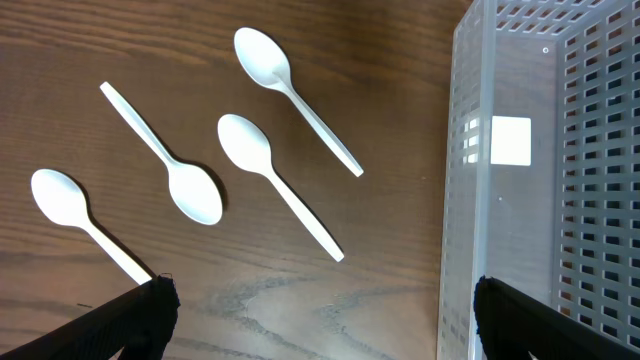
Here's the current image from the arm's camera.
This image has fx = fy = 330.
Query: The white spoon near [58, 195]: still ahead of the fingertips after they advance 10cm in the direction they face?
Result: yes
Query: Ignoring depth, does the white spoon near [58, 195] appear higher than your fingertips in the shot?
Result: Yes.
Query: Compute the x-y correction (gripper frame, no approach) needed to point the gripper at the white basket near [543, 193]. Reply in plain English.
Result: You'd move 20.7cm right and 7.1cm down.
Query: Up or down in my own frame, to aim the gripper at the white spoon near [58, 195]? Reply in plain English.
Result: It's down.
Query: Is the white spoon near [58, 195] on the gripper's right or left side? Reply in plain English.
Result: Left, that's it.
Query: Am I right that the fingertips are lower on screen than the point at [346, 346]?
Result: No.
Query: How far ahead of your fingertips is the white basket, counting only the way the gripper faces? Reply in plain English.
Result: 19.5cm along the approach axis.
